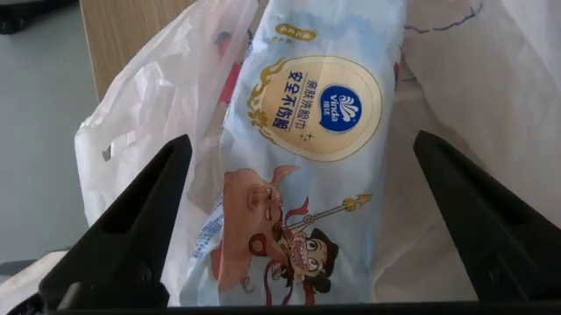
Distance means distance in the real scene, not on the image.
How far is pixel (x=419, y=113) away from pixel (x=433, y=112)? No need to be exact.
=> ~1 centimetre
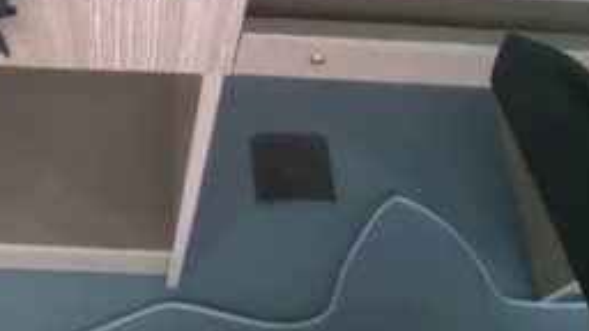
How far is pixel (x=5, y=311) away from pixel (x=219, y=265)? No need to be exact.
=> ~30 centimetres
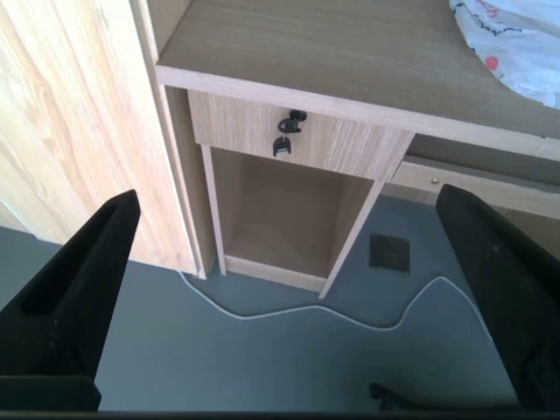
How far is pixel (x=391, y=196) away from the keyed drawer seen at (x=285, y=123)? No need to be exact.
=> ~86 centimetres
